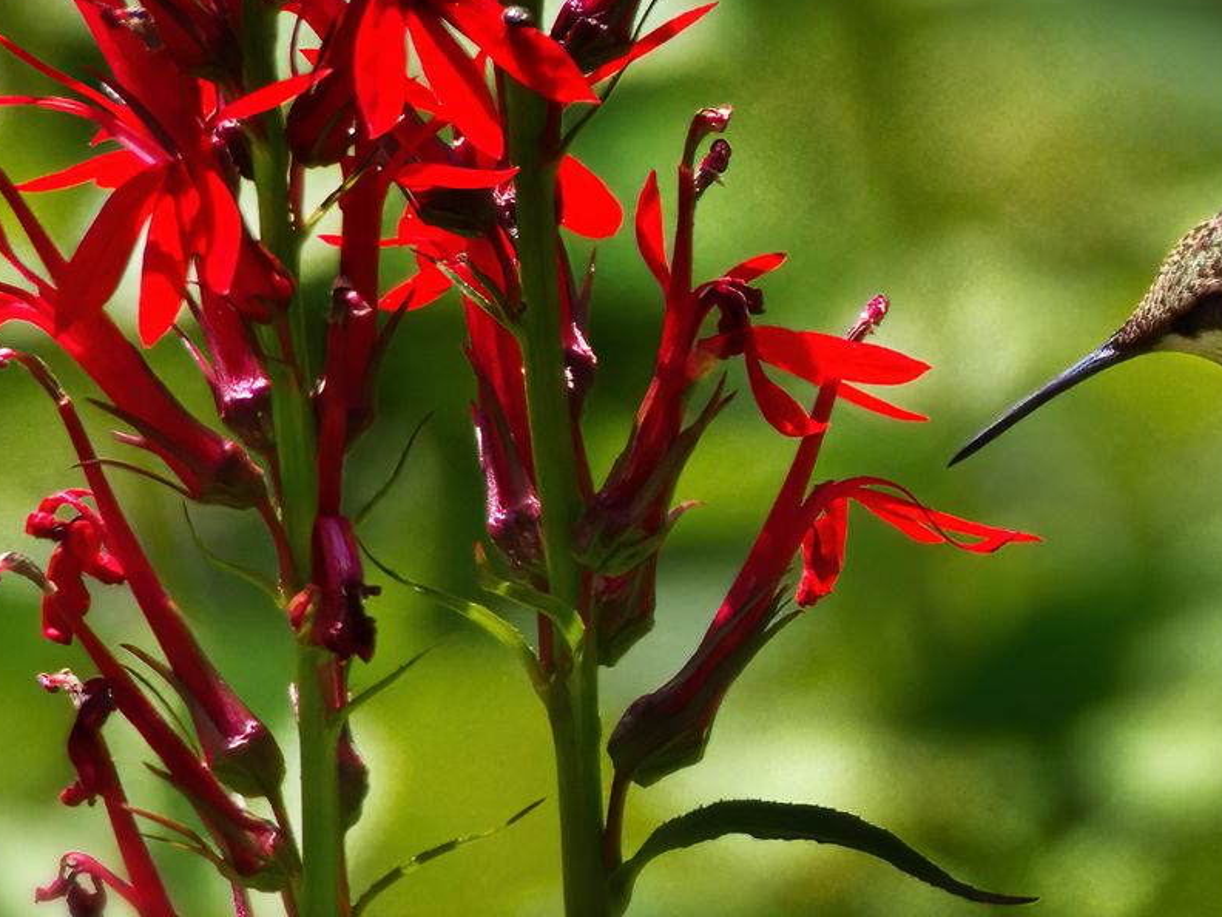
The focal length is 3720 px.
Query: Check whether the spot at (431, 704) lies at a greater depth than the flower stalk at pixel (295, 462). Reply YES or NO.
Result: YES.
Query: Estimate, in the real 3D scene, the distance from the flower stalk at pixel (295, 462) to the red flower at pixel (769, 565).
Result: ~43 mm.
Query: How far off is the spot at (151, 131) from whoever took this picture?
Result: ~296 mm.
